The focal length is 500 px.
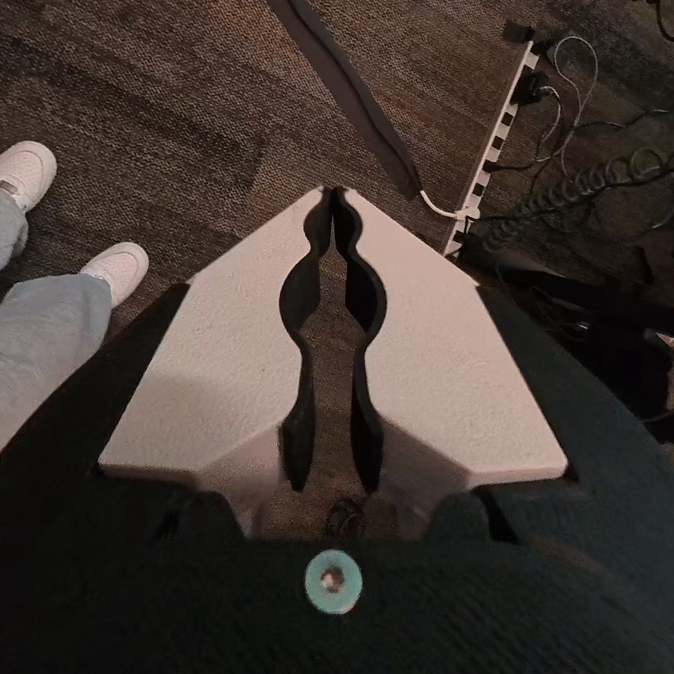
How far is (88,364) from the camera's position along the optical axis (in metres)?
0.080

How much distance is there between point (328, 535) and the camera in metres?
1.395

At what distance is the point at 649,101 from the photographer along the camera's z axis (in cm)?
129.1

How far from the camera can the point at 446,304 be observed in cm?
9.1

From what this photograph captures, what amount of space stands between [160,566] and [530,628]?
0.036 metres

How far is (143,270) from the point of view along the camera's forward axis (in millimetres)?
1016

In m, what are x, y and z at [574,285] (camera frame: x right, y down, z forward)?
(0.560, -0.140, 1.184)

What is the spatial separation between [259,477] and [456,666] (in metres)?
0.034

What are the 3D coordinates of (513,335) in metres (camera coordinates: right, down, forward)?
(0.030, -0.002, 0.086)

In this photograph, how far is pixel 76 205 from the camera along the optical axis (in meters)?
0.972

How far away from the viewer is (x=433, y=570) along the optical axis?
0.057m

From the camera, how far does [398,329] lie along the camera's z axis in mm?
86

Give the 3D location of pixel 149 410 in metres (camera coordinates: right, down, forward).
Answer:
(-0.027, 0.009, 0.074)

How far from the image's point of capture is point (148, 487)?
0.067m
